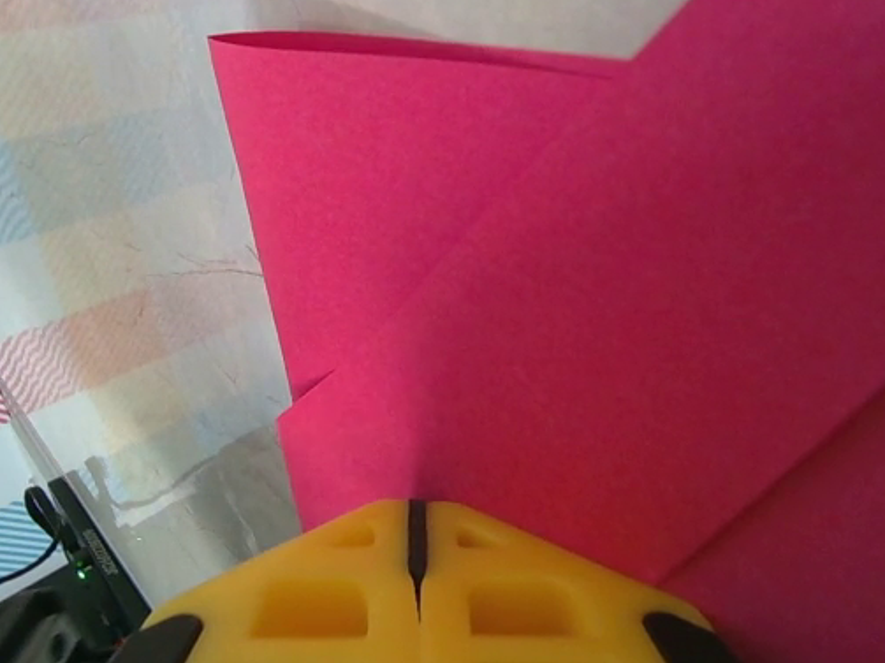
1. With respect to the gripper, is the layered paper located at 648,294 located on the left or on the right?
For alignment with the layered paper located at 648,294, the direction of travel is right.
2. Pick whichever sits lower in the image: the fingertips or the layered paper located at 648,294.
The fingertips are lower in the image.
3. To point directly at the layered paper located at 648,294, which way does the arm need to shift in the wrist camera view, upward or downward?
Pointing the TCP at the layered paper located at 648,294 means moving it in the image up.
